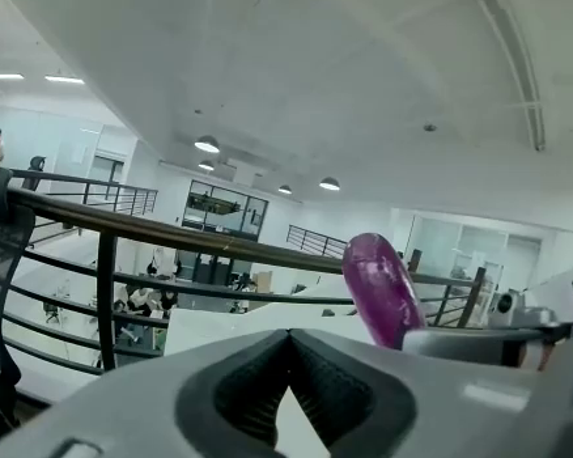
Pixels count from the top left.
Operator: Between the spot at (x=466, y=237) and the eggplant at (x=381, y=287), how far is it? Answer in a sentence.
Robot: They're about 629 centimeters apart.
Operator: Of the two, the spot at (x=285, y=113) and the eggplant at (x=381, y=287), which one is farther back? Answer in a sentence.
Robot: The spot at (x=285, y=113), it's more distant.
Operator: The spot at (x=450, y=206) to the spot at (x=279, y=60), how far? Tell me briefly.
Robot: roughly 481 centimeters
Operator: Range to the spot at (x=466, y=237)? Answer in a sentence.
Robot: It's about 422 centimeters away.
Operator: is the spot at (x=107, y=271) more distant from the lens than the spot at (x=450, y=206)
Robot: Nope.
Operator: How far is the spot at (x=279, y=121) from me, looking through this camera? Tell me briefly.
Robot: 407 centimeters or so.
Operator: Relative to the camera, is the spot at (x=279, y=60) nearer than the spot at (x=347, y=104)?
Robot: Yep.
